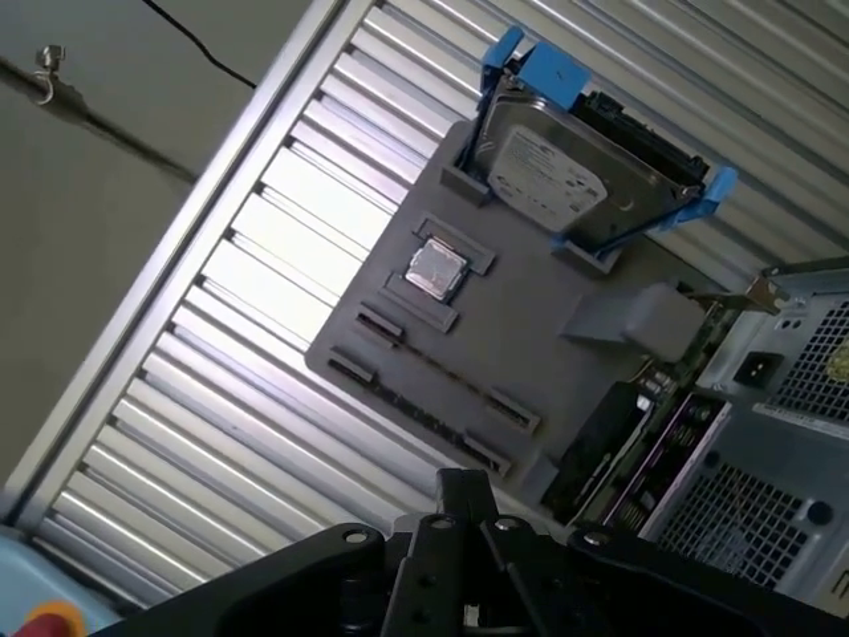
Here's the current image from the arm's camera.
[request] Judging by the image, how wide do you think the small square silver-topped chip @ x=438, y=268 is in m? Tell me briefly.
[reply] 0.035 metres
